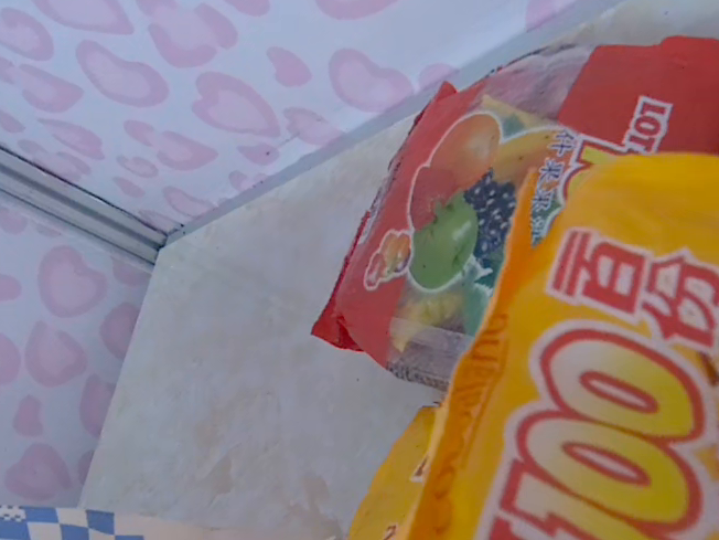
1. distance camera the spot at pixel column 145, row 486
57.7 centimetres
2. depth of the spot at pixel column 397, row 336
29.6 centimetres
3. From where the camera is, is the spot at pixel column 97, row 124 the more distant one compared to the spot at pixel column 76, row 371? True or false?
false
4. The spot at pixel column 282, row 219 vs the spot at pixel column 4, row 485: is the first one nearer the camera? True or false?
true
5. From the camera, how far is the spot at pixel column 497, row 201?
28.1 centimetres
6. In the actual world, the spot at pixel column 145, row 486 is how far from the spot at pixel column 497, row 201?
41.3 centimetres
